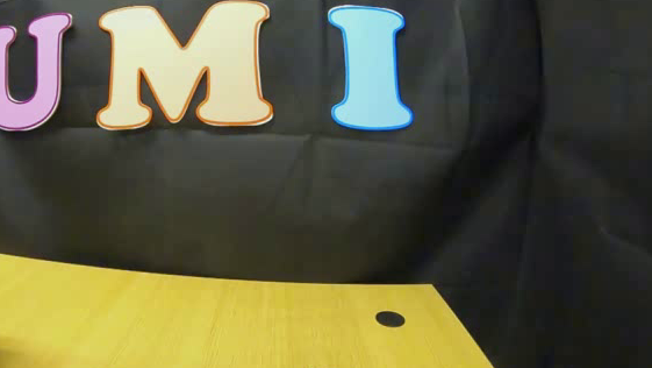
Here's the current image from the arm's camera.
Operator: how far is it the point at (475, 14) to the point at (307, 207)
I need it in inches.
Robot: Roughly 24.6 inches.
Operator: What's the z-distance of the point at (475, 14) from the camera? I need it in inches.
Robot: Roughly 29.0 inches.
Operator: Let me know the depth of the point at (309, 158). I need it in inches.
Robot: Roughly 28.9 inches.
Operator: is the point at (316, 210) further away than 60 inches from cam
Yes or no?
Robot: No.
